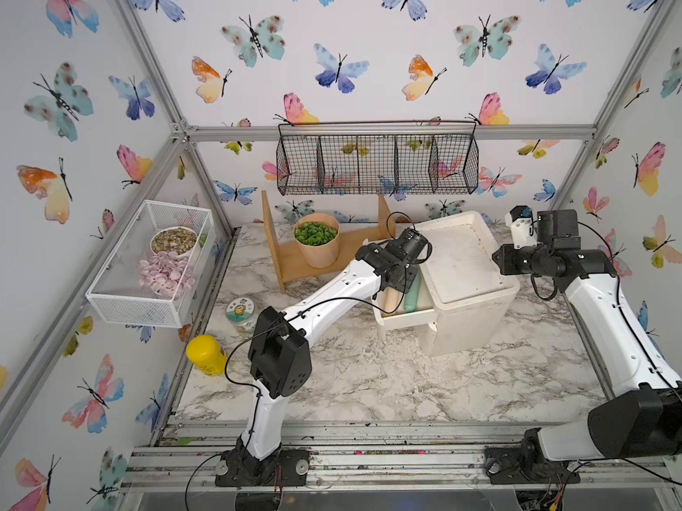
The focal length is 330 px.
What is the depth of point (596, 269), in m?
0.528
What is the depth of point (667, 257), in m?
0.752
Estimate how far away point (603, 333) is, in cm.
47.9
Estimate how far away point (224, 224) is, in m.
1.208
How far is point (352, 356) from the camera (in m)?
0.925
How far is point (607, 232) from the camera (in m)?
0.930
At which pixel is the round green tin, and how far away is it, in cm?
(240, 309), 92.4 cm
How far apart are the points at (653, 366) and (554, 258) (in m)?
0.207
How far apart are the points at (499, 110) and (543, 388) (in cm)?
77.1
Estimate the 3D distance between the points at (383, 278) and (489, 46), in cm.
65.4
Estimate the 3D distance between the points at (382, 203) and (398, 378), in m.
0.504
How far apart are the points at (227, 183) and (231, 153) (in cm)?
12.6
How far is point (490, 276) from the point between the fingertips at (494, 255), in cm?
5.4
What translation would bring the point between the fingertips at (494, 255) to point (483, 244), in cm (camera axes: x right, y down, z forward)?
-1.0, -2.8, 4.8
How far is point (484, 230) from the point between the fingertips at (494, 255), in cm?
7.8
